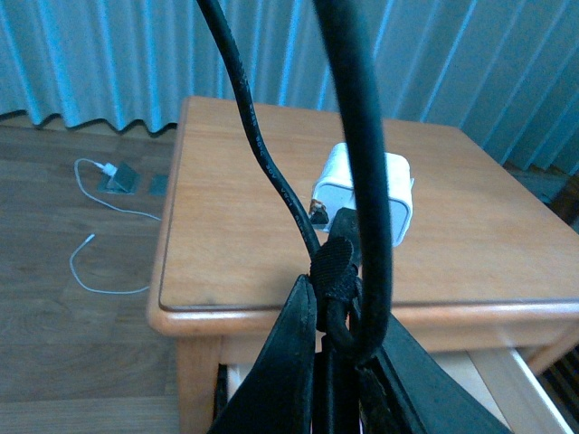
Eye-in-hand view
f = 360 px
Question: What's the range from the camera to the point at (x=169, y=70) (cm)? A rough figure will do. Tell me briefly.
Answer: The point at (x=169, y=70) sits about 131 cm away.

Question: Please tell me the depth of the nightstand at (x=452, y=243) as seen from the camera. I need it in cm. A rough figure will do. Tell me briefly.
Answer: That's 38 cm.

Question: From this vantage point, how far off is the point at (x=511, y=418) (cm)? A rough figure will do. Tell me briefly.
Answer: Approximately 43 cm.

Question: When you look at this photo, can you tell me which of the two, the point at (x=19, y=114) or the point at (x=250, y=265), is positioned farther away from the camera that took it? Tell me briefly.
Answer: That's the point at (x=19, y=114).

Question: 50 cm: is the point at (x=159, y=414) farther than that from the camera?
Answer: Yep

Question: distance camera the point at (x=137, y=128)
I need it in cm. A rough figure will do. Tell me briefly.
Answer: The depth is 147 cm.

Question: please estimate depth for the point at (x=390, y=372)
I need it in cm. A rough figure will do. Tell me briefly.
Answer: Its depth is about 6 cm.

